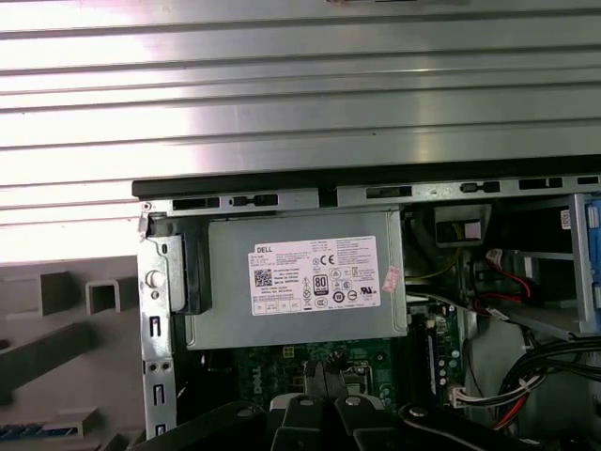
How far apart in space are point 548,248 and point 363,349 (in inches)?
7.36

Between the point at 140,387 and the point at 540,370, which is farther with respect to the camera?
the point at 140,387

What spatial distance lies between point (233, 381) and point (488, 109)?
1.207ft

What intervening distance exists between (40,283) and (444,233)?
1.120 feet

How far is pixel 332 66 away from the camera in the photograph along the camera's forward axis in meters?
0.388

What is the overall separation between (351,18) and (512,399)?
398 millimetres

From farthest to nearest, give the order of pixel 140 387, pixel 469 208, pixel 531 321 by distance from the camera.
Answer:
pixel 140 387
pixel 531 321
pixel 469 208

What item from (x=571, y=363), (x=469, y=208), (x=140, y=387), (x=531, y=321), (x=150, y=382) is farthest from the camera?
(x=140, y=387)

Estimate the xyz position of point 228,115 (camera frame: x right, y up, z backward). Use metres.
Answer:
(-0.075, 0.119, -0.384)

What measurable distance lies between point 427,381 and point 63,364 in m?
0.337

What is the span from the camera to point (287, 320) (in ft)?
0.729

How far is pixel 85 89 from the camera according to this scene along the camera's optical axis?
382 millimetres

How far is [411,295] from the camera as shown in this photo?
0.365 m

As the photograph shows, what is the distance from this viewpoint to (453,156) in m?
0.388

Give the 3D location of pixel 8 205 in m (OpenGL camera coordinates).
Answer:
(-0.300, 0.025, -0.378)

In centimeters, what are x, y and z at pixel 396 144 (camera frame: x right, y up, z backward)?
(10.1, 8.9, -38.8)

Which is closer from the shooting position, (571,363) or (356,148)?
(571,363)

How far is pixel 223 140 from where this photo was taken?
38.3 cm

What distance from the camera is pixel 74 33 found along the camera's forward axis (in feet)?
1.257

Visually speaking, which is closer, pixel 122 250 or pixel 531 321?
pixel 531 321

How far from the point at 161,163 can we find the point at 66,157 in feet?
0.324

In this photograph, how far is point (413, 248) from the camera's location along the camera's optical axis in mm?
376

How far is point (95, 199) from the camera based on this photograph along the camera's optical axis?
1.244 ft
